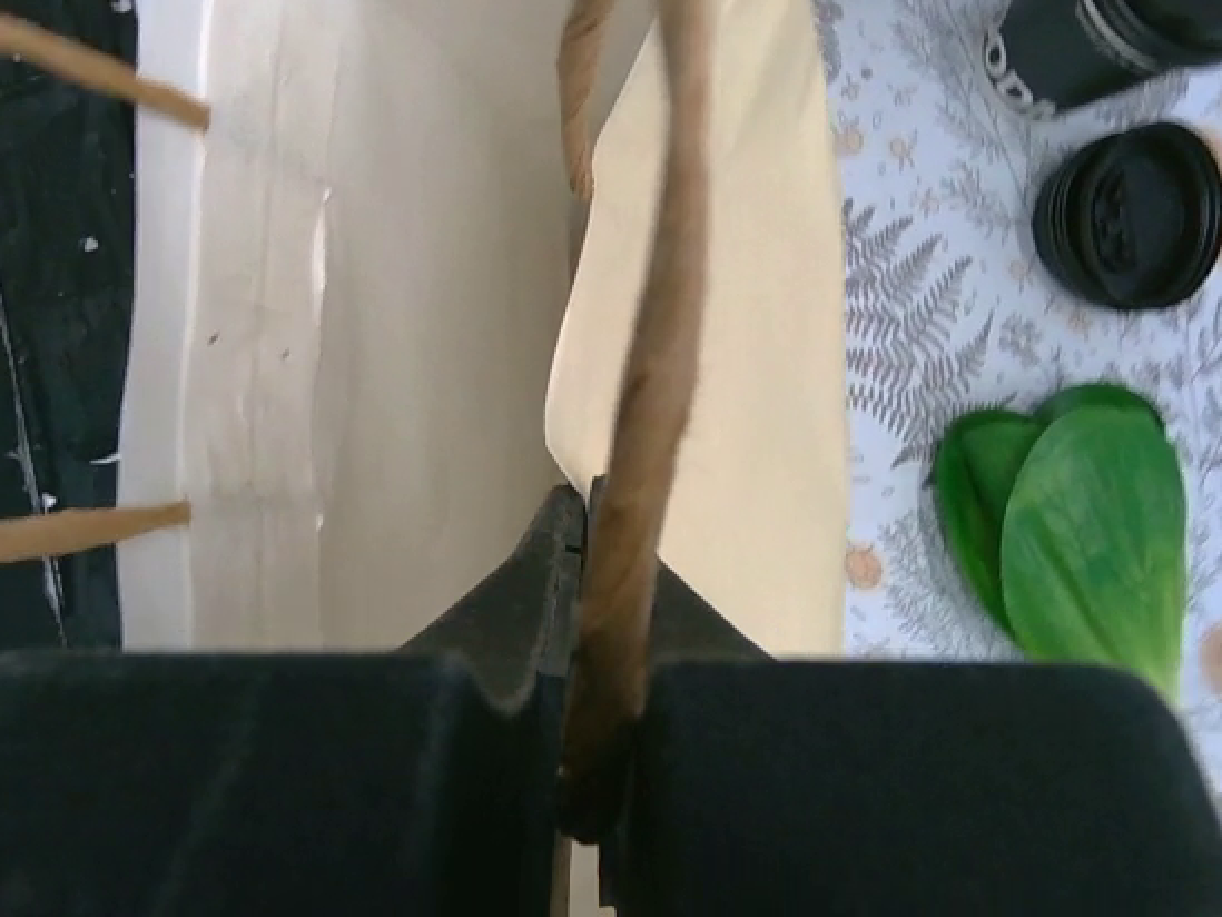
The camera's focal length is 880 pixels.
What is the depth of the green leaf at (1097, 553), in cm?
39.4
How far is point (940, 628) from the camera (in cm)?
42.7
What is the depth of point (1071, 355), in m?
0.448
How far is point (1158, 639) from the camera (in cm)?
37.7
